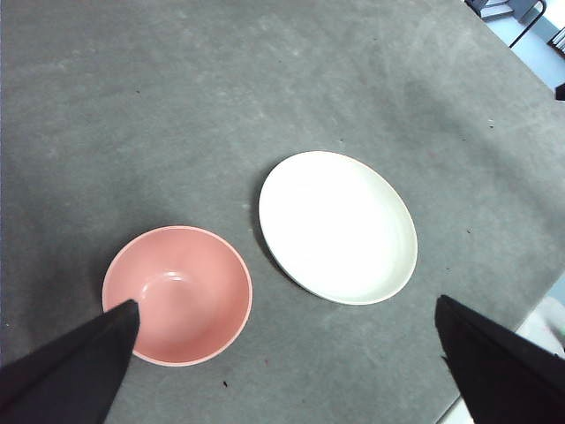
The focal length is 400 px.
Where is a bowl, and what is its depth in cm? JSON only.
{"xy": [177, 294], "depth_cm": 38.7}
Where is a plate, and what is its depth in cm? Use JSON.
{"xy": [337, 226], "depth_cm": 49.6}
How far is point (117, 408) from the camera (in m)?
0.332
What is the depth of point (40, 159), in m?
0.416
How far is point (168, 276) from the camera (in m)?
0.390
